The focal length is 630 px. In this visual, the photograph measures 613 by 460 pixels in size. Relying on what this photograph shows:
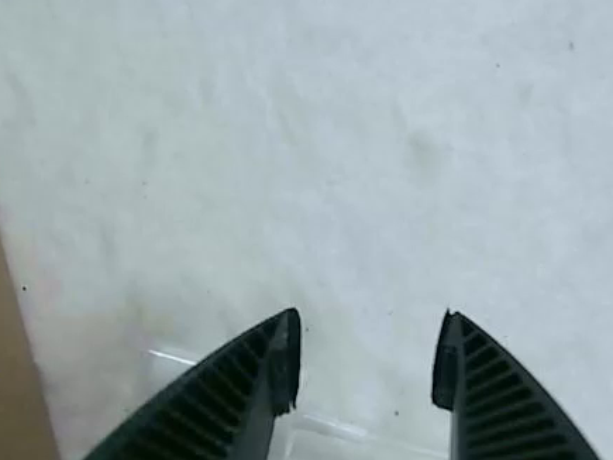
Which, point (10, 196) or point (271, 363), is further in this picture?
point (10, 196)

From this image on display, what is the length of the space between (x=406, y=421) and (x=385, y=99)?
9.7cm

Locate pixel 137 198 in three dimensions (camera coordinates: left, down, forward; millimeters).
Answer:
(51, -9, 197)

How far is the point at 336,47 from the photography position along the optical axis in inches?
8.02

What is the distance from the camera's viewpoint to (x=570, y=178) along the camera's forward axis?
0.188 metres

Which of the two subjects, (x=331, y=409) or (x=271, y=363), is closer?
(x=271, y=363)

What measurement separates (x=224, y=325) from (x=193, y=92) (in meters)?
0.074

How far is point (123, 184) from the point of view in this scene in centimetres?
19.8

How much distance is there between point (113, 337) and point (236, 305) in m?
0.037

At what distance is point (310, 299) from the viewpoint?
18.5cm

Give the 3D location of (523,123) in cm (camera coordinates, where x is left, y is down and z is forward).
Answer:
(-6.6, -3.2, 19.3)

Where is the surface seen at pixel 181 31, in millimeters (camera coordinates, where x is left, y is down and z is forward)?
(39, -62, 209)

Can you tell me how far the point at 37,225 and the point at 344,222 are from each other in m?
0.092

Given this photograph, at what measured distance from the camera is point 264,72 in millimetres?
203

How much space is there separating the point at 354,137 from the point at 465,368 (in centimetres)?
9.8

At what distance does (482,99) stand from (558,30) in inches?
1.31

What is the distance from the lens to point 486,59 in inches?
7.83

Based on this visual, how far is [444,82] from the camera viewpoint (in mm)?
198

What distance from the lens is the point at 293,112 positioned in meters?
0.200

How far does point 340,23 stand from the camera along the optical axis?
8.09 inches
